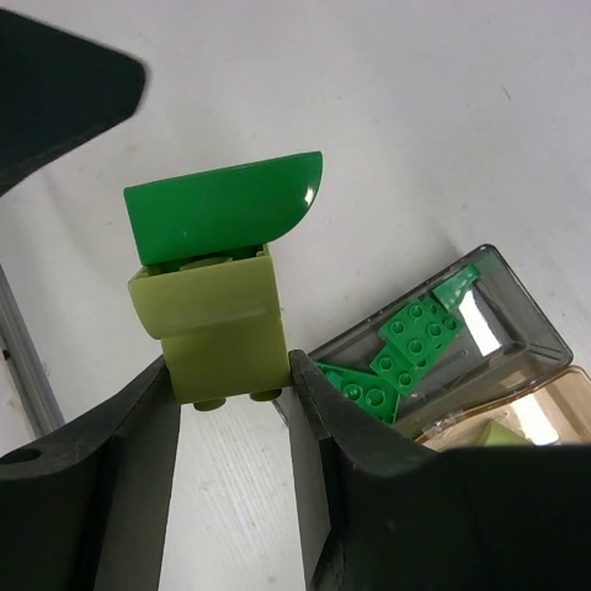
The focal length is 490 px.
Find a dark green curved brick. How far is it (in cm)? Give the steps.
Pixel: (219, 212)
Edges: (133, 231), (316, 196)
Span in pixels = sqrt((316 - 133)**2 + (231 - 196)**2) = 186 px
Physical span ~ 4.6 cm
Depth = focal length * physical span / span in pixels = 490 * 4.6 / 186 = 12.1 cm
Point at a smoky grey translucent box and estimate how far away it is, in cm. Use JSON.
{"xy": [533, 308], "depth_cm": 26.7}
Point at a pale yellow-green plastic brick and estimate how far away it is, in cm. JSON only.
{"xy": [219, 333], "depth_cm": 12.5}
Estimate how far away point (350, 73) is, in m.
0.359
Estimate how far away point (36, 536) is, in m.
0.055
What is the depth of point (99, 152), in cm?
41.3
